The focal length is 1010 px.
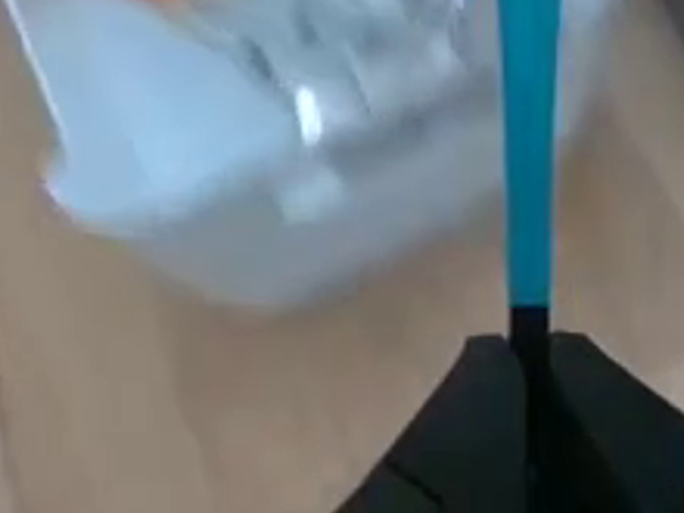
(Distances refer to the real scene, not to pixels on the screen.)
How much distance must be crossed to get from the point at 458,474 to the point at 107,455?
0.677 ft

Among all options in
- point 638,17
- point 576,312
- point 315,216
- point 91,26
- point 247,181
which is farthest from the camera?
point 91,26

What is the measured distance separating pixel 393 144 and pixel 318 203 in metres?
0.022

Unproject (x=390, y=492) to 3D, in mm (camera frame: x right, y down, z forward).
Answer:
(3, 16, 70)

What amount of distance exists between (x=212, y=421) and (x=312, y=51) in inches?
4.21

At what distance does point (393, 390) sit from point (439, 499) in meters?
0.188

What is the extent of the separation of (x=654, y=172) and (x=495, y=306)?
0.056 m

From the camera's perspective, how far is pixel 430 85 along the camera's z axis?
20.4 centimetres

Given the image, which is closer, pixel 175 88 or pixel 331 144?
pixel 331 144

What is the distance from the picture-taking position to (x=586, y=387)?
8.9 centimetres

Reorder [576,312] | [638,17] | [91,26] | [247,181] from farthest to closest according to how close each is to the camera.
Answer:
[91,26]
[638,17]
[576,312]
[247,181]

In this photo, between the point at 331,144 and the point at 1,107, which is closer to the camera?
the point at 331,144

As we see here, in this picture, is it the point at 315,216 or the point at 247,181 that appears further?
the point at 315,216

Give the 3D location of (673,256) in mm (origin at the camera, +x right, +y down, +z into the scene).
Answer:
(85, 0, 253)

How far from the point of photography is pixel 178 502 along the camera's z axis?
0.841 feet

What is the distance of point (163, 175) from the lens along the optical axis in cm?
28.8

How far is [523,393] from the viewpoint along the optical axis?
0.089 metres

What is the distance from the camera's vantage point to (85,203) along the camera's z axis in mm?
203

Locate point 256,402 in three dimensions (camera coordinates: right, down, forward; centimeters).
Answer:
(-2.1, 3.7, 26.2)

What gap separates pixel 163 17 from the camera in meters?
0.311

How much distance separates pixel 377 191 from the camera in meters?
0.232

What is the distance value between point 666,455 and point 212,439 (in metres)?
0.196

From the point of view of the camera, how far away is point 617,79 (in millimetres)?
276
